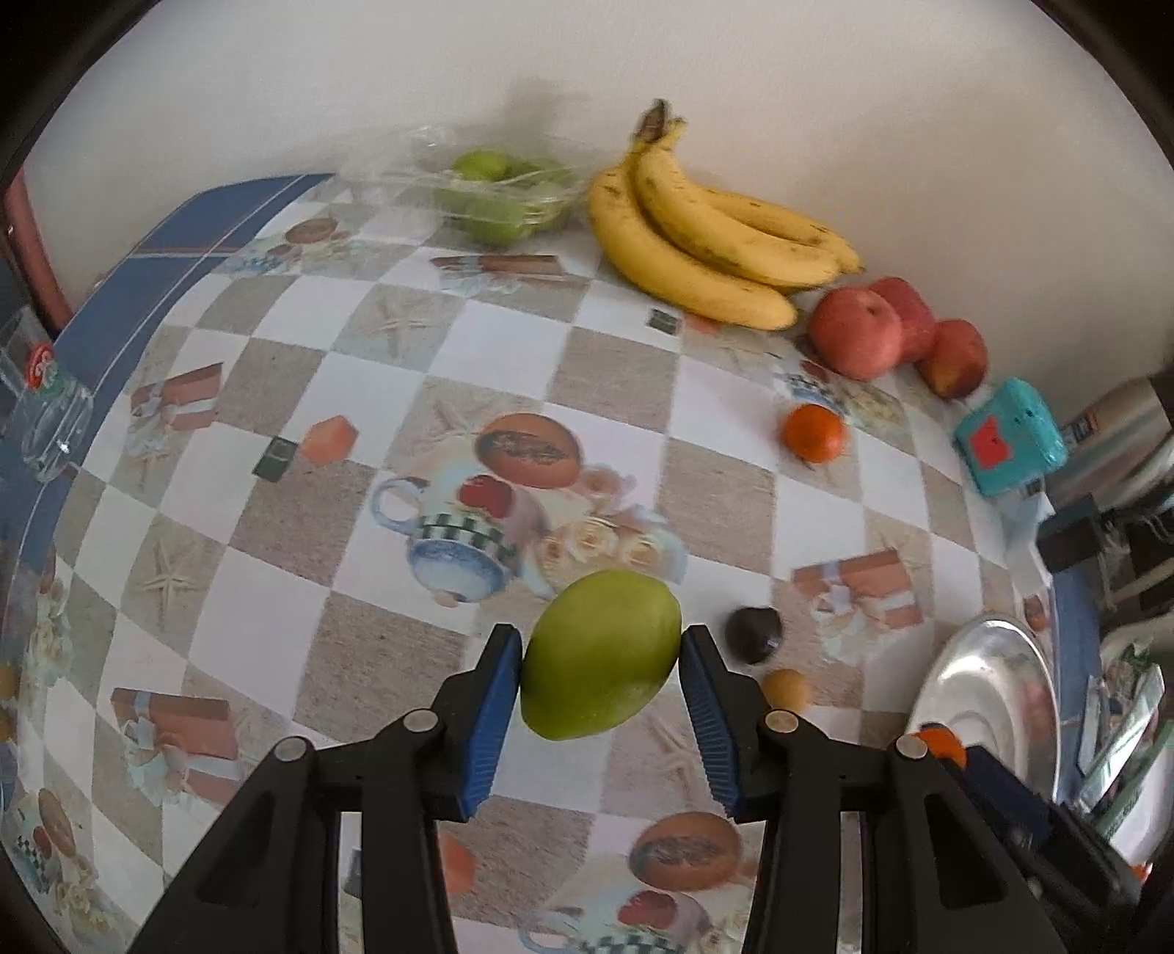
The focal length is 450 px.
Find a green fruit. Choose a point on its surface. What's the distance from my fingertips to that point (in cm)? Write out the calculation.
Where the fingertips would meet: at (593, 633), depth ~ 13.1 cm
Green fruit: at (605, 647), depth ~ 10.9 cm
Forward = object depth - fingertip depth = 10.9 - 13.1 = -2.2 cm
Right of the fingertips ~ 0.3 cm
Down from the fingertips ~ -0.2 cm
Straight-line distance = sqrt(forward**2 + right**2 + down**2) = sqrt((-2.2)**2 + 0.3**2 + (-0.2)**2) = 2.2 cm
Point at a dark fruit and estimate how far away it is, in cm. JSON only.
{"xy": [752, 627], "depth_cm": 18.4}
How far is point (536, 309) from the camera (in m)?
0.257
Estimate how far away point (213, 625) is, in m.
0.151
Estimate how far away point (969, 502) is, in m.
0.278
